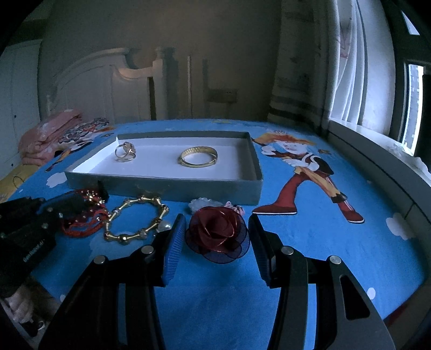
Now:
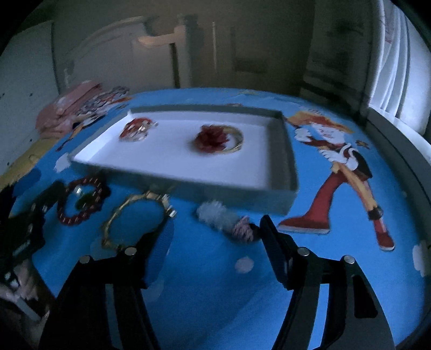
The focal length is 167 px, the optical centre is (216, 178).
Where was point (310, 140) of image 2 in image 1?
[274, 153]
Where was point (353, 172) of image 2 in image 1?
[314, 172]
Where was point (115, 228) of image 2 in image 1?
[115, 225]
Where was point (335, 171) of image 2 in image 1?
[298, 173]
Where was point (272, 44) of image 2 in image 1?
[242, 74]
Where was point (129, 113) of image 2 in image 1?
[117, 139]
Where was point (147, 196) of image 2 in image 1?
[142, 198]
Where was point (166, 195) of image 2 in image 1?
[157, 197]
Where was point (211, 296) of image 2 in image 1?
[205, 265]
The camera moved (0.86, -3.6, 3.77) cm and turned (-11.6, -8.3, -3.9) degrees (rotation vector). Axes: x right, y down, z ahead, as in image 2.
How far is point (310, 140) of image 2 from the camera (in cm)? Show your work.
Same point in image 1: (274, 153)
Lens distortion: too large to triangulate
Estimated depth ≈ 23.3 cm
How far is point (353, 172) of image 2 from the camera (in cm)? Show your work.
Same point in image 1: (314, 172)
Lens distortion: too large to triangulate
Estimated depth ≈ 17.5 cm
